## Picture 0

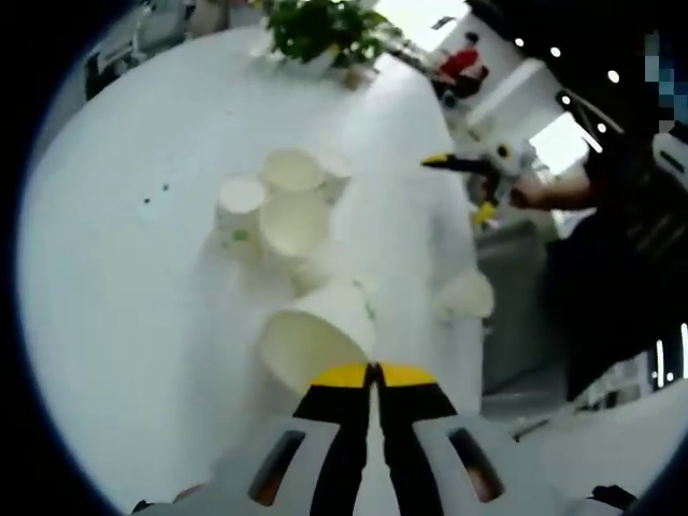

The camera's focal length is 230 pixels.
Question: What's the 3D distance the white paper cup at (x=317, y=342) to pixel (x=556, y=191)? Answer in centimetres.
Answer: 48.9

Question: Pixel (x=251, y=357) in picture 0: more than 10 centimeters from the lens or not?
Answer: yes

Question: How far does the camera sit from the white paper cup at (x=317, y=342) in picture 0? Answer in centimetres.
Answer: 11.7

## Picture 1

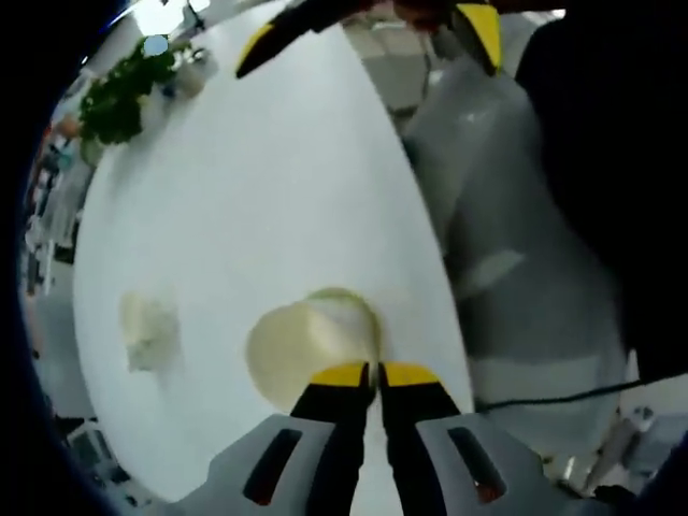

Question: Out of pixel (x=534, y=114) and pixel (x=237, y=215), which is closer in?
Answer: pixel (x=534, y=114)

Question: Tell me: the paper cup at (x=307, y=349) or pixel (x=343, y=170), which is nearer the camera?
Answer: paper cup at (x=307, y=349)

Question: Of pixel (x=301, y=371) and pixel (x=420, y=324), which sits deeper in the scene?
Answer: pixel (x=420, y=324)

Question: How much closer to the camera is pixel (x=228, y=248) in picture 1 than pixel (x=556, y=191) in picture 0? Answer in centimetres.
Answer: 6.3

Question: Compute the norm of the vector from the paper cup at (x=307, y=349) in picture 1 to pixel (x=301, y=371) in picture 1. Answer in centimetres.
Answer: 1.2

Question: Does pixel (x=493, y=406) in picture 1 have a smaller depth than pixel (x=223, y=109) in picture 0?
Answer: yes

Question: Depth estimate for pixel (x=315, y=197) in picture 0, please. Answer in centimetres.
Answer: 22.9

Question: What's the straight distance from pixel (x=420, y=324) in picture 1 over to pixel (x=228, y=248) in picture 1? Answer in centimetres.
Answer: 25.7

